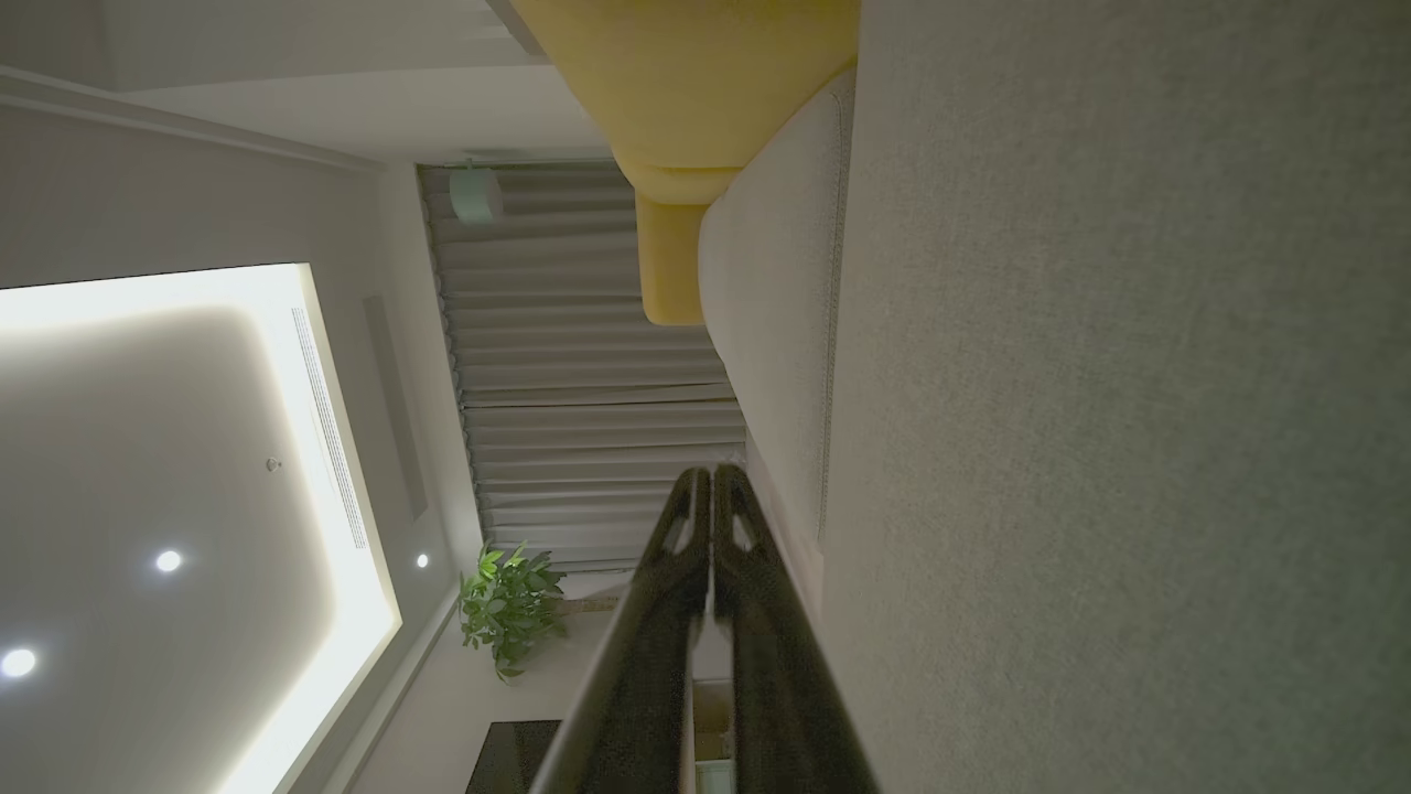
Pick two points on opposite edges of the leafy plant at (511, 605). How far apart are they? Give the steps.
Real span ≈ 74.0 cm
Endpoints: (509, 558), (516, 674)
Span in pixels = √((516 − 509)² + (674 − 558)²) = 116 px
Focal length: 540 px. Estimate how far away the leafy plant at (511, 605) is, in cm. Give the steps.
Distance = focal length × real span ÷ span in pixels = 540 × 74.0 ÷ 116 = 344.5 cm
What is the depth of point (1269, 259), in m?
0.102
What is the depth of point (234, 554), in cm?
237.8
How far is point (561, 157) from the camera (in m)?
3.318
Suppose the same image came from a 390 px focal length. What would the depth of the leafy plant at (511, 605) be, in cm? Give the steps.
Distance = focal length × real span ÷ span in pixels = 390 × 74.0 ÷ 116 = 248.8 cm
